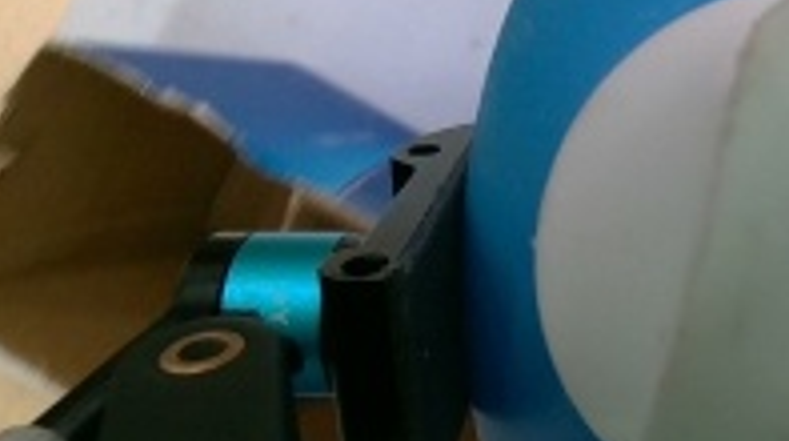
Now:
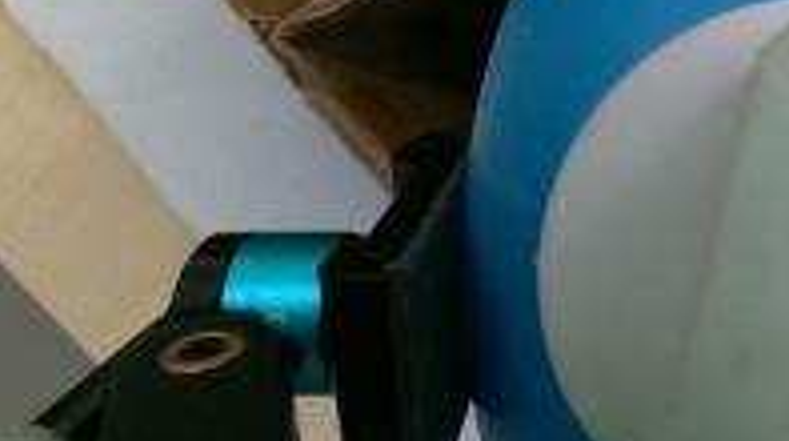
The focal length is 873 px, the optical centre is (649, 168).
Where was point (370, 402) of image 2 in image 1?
on the gripper
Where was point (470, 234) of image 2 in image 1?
on the gripper
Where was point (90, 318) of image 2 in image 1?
out of view
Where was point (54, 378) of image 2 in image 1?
out of view
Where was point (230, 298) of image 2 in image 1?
on the gripper
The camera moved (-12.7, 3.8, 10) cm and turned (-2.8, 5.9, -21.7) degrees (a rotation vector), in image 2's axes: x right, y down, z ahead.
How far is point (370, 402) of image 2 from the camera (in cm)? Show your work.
In image 1: it moves with the camera, so can't triangulate
Estimated depth ≈ 7.6 cm
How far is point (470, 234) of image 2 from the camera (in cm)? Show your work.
In image 1: it moves with the camera, so can't triangulate
Estimated depth ≈ 8.7 cm
